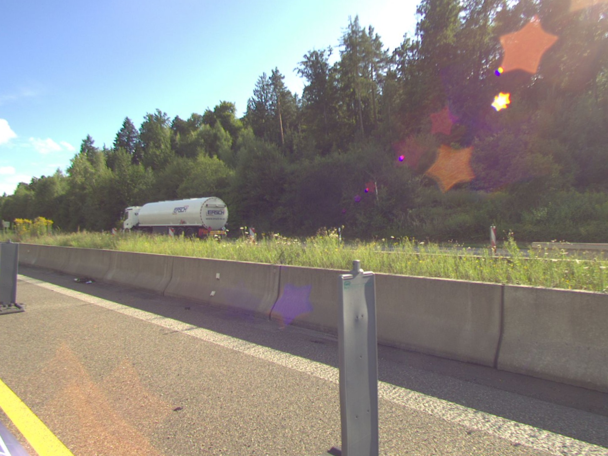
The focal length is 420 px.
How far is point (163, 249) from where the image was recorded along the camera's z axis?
10.2m

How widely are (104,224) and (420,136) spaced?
2041 inches

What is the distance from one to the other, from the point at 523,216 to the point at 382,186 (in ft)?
33.5

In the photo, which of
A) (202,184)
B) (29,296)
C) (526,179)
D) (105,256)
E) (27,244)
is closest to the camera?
(29,296)

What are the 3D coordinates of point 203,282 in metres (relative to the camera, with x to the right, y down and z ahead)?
(-1.95, 1.01, 8.23)

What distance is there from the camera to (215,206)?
2844 cm

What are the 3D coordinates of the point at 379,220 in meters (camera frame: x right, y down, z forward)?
(5.70, -0.57, 31.09)

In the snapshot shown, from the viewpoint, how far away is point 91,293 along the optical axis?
9.76m

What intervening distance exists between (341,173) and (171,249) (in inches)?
1107

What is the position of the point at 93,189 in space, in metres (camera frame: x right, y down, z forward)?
(-37.72, -6.68, 76.78)

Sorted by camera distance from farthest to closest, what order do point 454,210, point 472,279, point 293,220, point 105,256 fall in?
point 293,220, point 454,210, point 105,256, point 472,279

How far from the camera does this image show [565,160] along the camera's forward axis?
32.3 metres

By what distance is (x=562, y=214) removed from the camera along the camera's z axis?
23484mm

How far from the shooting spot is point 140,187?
67.6 m

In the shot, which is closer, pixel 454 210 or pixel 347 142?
pixel 454 210

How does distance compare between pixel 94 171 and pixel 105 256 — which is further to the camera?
pixel 94 171

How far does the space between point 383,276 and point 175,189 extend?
1943 inches

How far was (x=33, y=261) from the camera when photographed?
673 inches

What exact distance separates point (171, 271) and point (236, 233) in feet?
66.8

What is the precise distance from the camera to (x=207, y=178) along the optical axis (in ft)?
161

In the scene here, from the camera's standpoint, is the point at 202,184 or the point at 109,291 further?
the point at 202,184

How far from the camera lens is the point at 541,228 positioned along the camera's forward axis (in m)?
23.8

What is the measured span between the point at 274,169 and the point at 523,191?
23.1 meters
